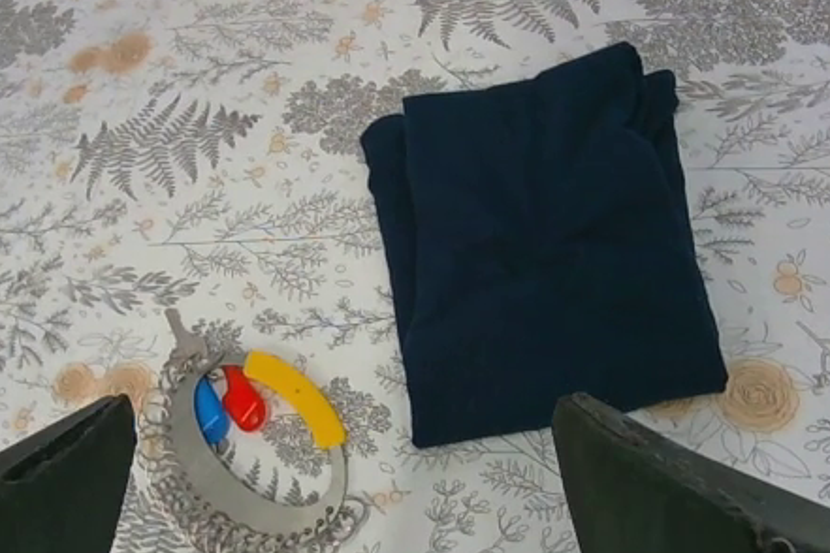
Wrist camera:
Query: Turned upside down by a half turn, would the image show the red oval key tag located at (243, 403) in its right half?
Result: Yes.
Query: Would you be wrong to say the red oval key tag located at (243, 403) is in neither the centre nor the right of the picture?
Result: No.
